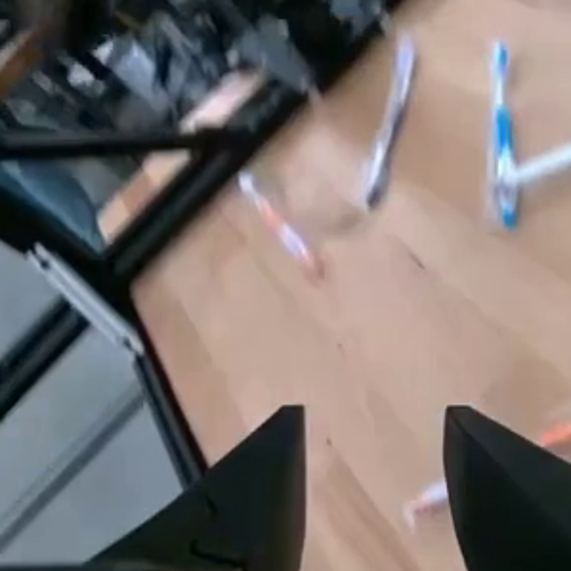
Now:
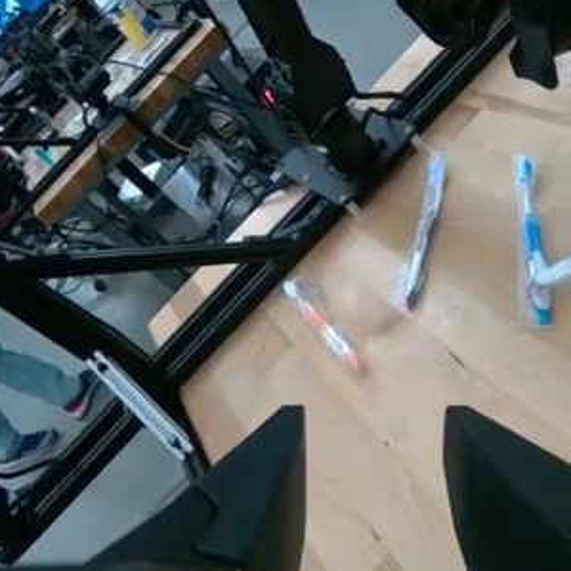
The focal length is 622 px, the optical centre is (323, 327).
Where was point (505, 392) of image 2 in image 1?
[465, 297]
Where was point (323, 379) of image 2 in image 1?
[278, 279]
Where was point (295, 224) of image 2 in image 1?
[252, 112]
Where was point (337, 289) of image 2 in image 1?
[294, 183]
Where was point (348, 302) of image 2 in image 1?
[306, 198]
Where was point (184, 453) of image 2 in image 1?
[135, 354]
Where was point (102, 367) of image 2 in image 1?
[43, 262]
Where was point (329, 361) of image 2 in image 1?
[284, 261]
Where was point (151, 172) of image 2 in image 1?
[103, 54]
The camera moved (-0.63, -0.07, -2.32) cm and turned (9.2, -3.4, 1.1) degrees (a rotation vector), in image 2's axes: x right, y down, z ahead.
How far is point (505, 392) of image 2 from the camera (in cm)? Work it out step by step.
In image 1: (465, 297)
Lens distortion: small
Corrected for the turn = (465, 297) rotated by (-9.2, 3.4, -1.1) degrees = (506, 394)
Shift in y = 394 − 392 = 2 px, too small to triangulate
Depth by eye ≈ 45.4 cm
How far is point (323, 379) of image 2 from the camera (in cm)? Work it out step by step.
In image 1: (278, 279)
Lens distortion: small
Corrected for the turn = (278, 279) rotated by (-9.2, 3.4, -1.1) degrees = (315, 380)
Shift in x = 315 − 323 = -8 px, too small to triangulate
Depth by eye ≈ 58.7 cm
